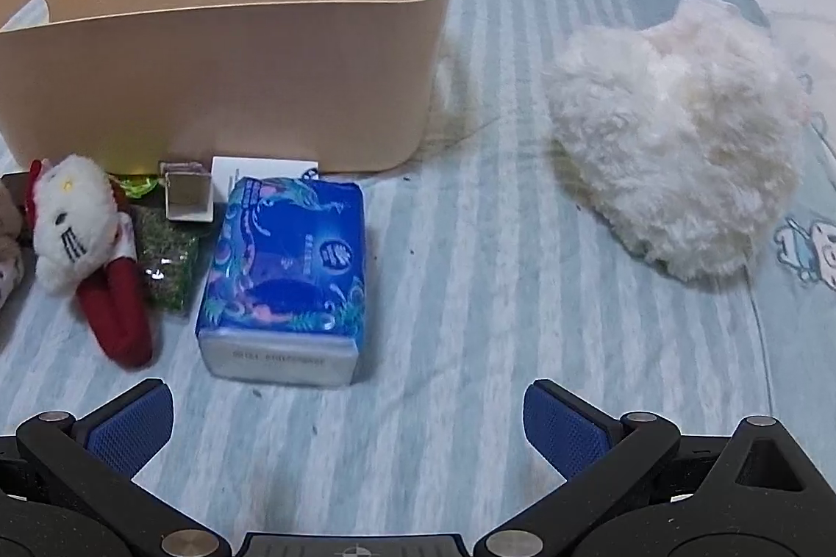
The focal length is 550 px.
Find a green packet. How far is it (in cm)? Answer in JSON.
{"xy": [168, 268], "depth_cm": 26.4}
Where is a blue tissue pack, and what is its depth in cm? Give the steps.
Position in the image: (286, 279)
Edge pixels: (208, 273), (365, 282)
Span in the image = sqrt((365 - 208)^2 + (282 - 273)^2) = 157 px
Real span ≈ 7.0 cm
Depth = focal length * real span / span in the image = 550 * 7.0 / 157 = 24.5 cm
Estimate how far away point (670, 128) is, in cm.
25.5
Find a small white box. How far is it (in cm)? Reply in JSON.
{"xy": [190, 195], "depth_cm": 26.5}
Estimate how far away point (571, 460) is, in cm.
10.8
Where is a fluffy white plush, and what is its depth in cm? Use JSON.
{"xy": [683, 139], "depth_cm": 25.0}
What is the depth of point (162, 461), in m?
0.22
